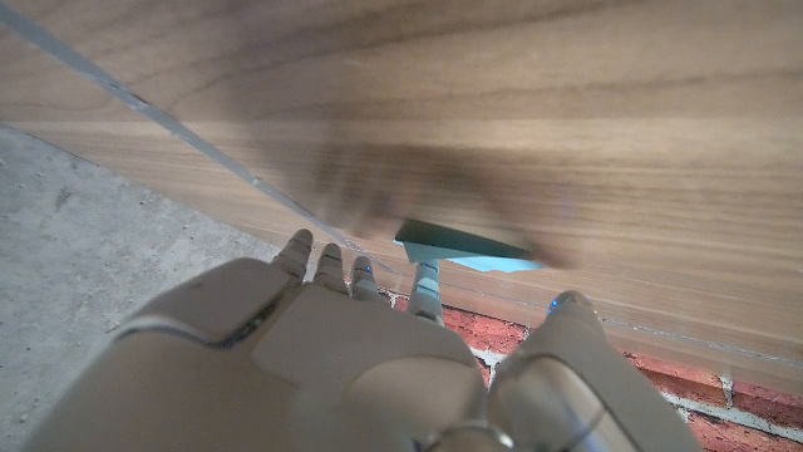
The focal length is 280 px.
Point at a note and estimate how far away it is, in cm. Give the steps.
Location: (464, 246)
Endpoints: (394, 237), (542, 267)
Size in pixels = √((542 - 394)² + (267 - 237)²) = 151 px
True size ≈ 9.5 cm
Distance = focal length · true size / size in pixels = 280 · 9.5 / 151 = 17.6 cm
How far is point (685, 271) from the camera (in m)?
0.119
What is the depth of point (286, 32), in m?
0.063
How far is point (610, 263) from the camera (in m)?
0.134
